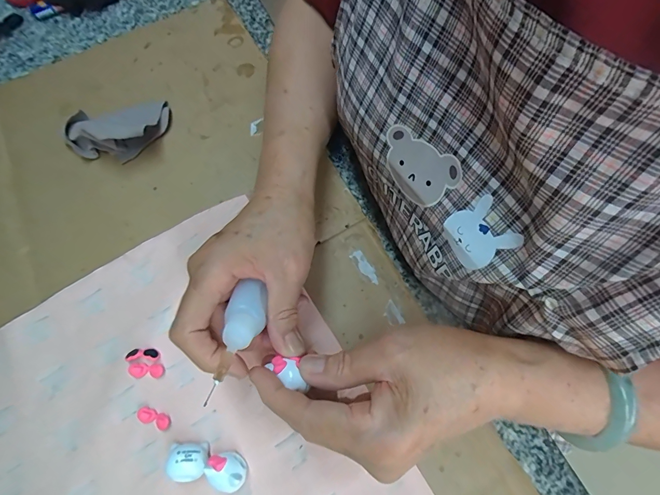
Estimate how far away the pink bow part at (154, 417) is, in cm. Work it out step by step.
Edges: (137, 411), (170, 425)
Physical size ~ 2.6 cm
Size in the image = sqrt((170 - 137)**2 + (425 - 411)**2) = 36 px
Focal length ~ 350 px
Distance = focal length * physical size / size in the image = 350 * 2.6 / 36 = 25.3 cm
